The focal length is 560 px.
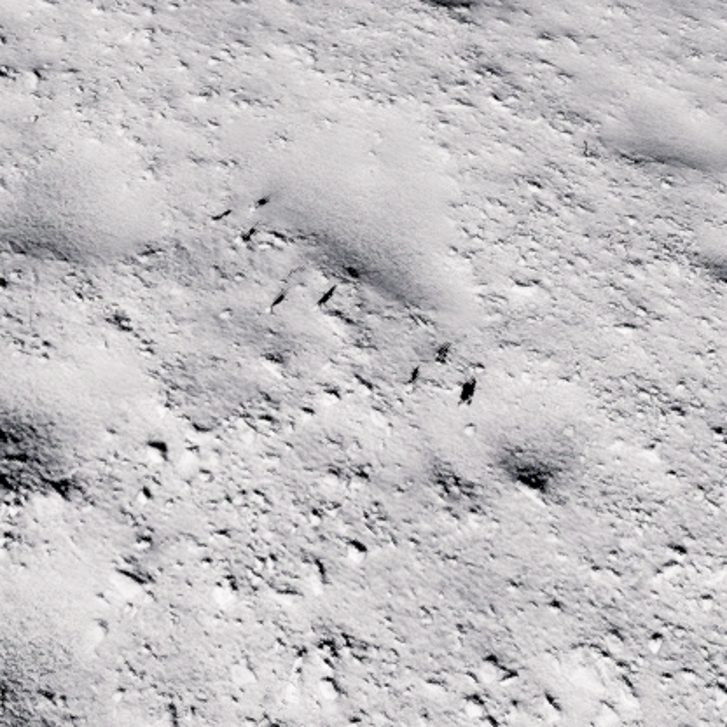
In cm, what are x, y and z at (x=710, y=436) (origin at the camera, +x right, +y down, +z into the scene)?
(169, 37, 296)

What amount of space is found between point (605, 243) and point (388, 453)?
203cm

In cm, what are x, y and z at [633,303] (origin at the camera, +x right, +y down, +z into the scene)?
(150, -33, 336)

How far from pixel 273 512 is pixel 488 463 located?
1015mm

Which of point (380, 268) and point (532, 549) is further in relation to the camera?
point (380, 268)

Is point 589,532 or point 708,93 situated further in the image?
point 708,93

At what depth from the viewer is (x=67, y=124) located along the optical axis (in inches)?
129

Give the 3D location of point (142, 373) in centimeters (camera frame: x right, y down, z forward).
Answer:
(-104, 5, 251)

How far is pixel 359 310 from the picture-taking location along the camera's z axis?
9.73ft

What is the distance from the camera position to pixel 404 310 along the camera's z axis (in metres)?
3.02

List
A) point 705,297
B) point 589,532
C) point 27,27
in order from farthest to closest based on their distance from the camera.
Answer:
1. point 27,27
2. point 705,297
3. point 589,532

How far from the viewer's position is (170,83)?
3.68m

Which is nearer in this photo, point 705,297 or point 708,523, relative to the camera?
point 708,523

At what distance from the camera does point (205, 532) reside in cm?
219

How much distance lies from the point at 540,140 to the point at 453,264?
1.42 m

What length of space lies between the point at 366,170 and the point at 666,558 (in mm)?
2632

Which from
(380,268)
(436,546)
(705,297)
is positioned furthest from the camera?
(705,297)

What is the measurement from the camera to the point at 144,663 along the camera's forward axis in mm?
1898

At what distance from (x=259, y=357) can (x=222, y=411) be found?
34 cm

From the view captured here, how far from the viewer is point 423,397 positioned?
2.75 meters

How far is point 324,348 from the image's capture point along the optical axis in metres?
2.79

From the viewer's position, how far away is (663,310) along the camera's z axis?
133 inches

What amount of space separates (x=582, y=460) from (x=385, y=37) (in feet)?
11.5
